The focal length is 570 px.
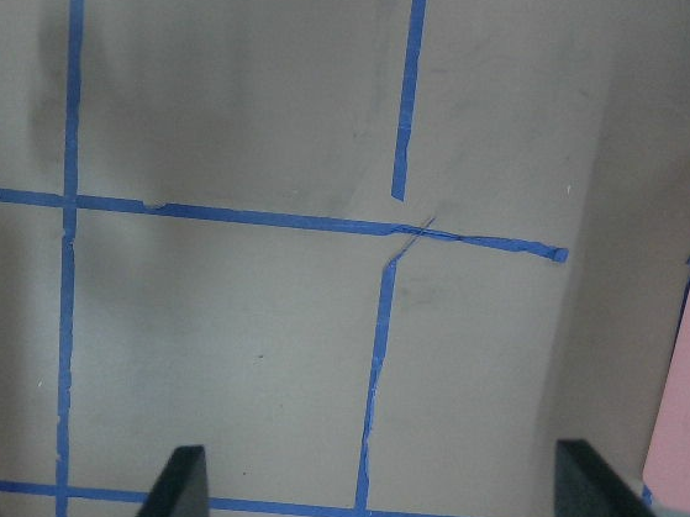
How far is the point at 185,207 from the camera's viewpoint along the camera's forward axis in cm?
42.6

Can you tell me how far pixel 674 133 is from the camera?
43.0 cm

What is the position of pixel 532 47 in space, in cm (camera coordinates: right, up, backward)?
(13.6, 15.3, -41.5)

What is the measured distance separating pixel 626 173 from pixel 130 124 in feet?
1.214

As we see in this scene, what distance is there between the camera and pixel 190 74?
40.9cm

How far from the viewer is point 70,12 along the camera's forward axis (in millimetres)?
398

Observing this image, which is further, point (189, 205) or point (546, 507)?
point (546, 507)

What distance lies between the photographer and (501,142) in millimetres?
426

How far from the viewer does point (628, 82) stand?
1.383 ft

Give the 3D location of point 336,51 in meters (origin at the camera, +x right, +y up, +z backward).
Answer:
(-0.006, 0.149, -0.410)

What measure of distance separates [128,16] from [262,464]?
0.355 meters

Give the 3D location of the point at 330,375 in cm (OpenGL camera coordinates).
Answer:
(-1.2, -9.2, -45.4)

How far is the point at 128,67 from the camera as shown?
40.6 cm

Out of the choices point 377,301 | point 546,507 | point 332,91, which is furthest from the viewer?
point 546,507

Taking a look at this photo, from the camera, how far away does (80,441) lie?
0.456 meters

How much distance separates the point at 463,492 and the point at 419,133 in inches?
11.53

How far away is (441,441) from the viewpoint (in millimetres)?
467

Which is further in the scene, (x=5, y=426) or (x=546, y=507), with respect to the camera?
(x=546, y=507)

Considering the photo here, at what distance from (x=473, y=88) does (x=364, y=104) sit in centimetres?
8.0

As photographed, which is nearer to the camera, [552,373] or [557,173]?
[557,173]

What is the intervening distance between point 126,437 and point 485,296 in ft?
1.002

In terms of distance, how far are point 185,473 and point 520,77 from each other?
0.378 metres

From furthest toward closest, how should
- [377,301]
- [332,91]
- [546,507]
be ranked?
[546,507] → [377,301] → [332,91]
